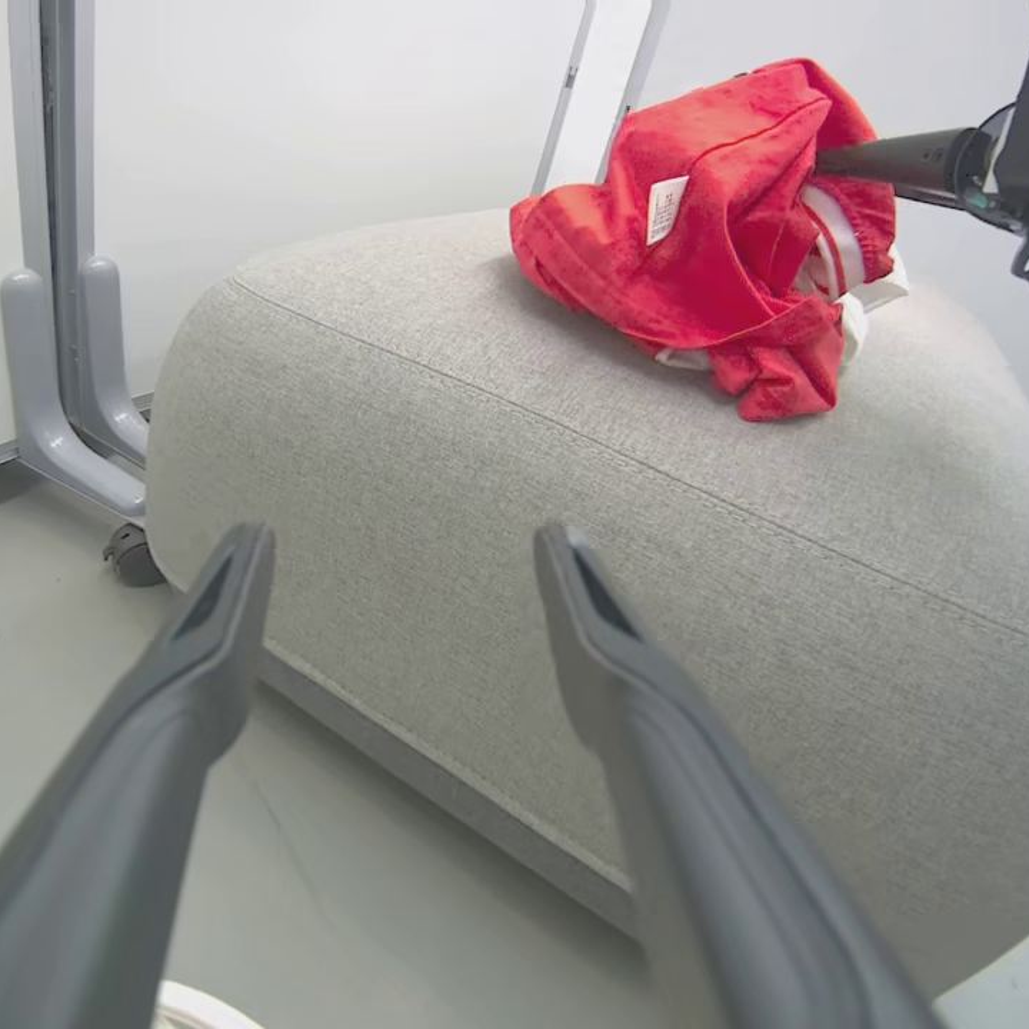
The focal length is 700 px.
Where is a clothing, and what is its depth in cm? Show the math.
Pixel: (713, 243)
Edges: (646, 350), (822, 69)
Size in pixels = √((822 - 646)² + (350 - 69)²) = 332 px
True size ≈ 16.3 cm
Distance from the camera = focal length × true size / size in pixels = 700 × 16.3 / 332 = 34.4 cm
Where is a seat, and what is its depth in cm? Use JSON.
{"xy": [658, 573], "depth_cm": 31.2}
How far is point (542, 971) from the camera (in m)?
0.445
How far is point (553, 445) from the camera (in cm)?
33.3
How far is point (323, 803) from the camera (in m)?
0.515
